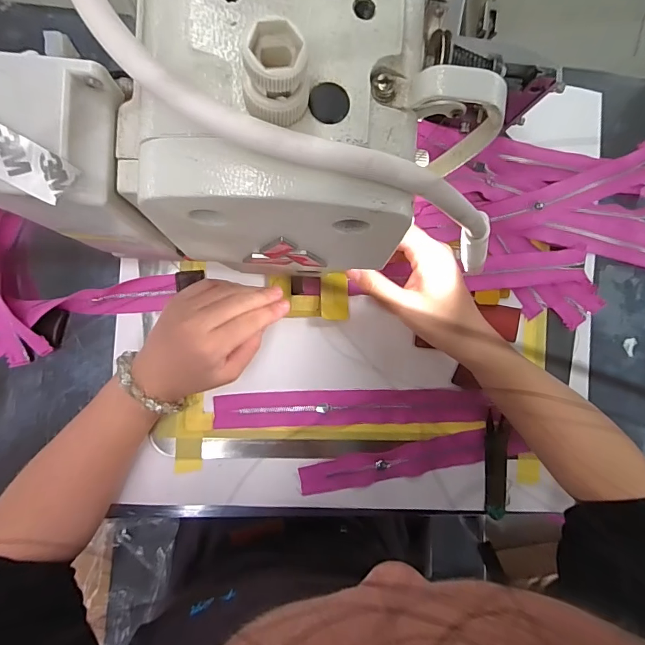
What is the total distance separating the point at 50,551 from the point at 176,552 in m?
0.261

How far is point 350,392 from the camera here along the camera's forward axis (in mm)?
387

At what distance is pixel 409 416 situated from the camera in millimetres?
392

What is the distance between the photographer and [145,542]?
1.722 feet

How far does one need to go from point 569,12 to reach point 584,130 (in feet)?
0.498

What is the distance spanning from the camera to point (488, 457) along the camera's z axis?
0.399 metres

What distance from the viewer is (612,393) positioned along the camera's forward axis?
0.416 metres

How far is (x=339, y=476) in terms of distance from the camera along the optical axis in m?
0.386

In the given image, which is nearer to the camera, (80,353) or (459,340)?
(459,340)

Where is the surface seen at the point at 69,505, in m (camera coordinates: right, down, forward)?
(-0.203, 0.147, 0.322)

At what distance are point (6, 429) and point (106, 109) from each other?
1.141 ft

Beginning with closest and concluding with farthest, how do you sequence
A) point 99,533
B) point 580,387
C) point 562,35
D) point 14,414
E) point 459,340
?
point 459,340
point 14,414
point 580,387
point 562,35
point 99,533

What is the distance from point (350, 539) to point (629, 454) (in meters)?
0.342

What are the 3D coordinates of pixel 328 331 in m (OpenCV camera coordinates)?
(0.006, 0.008, 0.386)

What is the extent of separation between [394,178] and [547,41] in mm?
489

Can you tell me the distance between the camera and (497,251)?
15.10 inches

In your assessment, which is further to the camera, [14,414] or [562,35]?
[562,35]

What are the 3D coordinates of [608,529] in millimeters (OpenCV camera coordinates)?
(235, 170, 329)

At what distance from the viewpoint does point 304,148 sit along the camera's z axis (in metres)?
0.113

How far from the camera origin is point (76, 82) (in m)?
0.129

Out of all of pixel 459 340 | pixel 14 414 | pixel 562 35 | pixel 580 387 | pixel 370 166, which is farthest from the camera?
pixel 562 35

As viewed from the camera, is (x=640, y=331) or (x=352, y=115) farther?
(x=640, y=331)

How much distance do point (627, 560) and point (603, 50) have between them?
0.506 m
